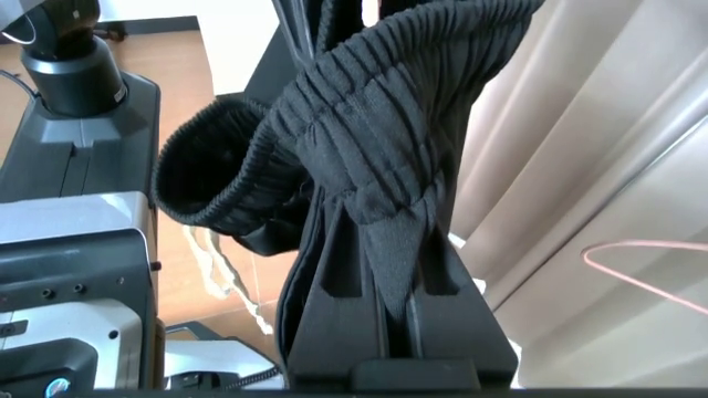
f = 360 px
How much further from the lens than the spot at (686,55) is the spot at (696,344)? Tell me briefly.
Looks like 11.2 centimeters.
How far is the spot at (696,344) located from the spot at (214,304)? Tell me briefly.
About 128.1 centimeters apart.
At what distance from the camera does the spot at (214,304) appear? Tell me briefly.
Approximately 123.6 centimeters.
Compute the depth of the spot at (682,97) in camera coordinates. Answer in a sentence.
That's 58.6 centimeters.
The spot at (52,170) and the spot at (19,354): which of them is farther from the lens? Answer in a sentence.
The spot at (52,170) is more distant.
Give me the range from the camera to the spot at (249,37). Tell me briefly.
Looks like 163.8 centimeters.
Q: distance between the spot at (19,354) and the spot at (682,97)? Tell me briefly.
Roughly 93.5 centimeters in a straight line.
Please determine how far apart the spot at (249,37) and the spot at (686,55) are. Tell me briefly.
~157.0 centimeters
